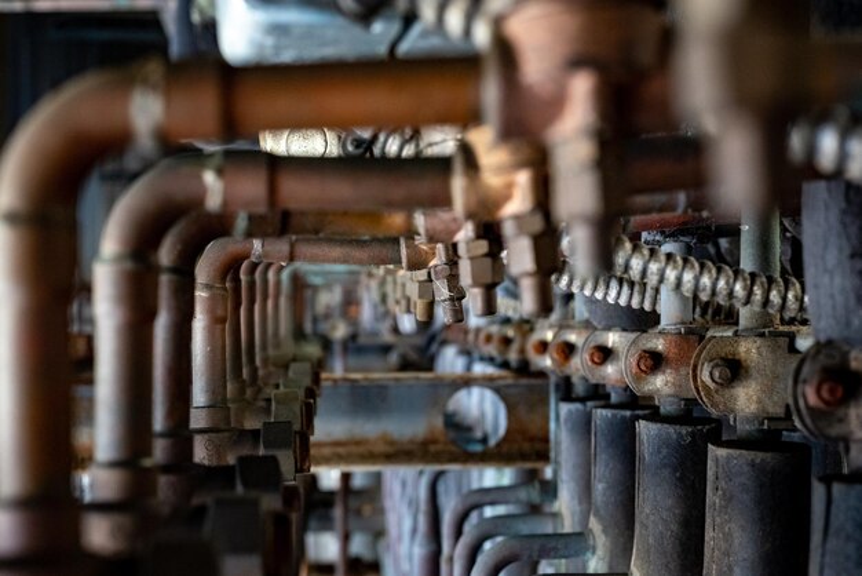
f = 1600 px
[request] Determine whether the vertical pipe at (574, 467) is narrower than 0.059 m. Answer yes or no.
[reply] Yes.
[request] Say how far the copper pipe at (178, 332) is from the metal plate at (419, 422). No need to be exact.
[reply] 1.1 m.
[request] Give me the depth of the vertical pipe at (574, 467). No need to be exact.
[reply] 1.9 m.
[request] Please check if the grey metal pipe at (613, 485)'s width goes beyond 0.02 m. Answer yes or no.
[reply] Yes.
